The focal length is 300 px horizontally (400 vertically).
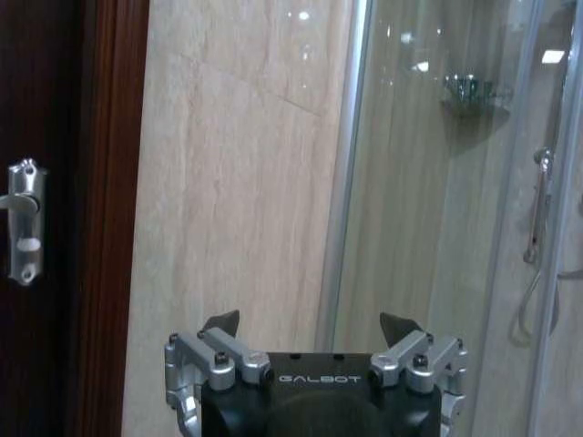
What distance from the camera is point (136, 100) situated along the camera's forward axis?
486 millimetres

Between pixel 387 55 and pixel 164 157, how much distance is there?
0.599 m

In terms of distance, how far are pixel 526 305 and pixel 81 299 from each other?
80.7 centimetres

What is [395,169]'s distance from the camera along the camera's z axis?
785 mm

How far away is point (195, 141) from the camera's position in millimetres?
584

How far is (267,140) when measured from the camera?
699 millimetres

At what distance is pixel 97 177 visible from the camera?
468mm

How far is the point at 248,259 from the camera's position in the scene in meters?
0.695

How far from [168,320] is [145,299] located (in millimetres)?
59

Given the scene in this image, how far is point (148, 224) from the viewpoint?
0.539 metres

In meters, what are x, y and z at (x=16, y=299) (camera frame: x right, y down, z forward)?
(-0.480, 0.104, 0.509)

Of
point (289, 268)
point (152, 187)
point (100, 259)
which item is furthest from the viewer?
point (289, 268)

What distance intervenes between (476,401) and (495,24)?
0.630 metres

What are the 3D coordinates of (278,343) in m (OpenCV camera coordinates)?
(-0.049, 0.245, 0.784)

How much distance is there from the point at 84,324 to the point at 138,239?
0.418 feet

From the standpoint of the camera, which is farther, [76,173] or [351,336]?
[351,336]

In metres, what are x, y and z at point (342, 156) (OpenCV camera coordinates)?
(0.128, -0.135, 0.851)

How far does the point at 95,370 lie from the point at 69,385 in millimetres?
68

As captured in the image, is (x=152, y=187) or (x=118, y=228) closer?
(x=118, y=228)

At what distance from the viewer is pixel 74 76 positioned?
0.474 metres

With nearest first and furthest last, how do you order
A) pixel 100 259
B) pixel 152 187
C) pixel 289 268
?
pixel 100 259, pixel 152 187, pixel 289 268

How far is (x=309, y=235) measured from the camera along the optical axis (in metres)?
0.823
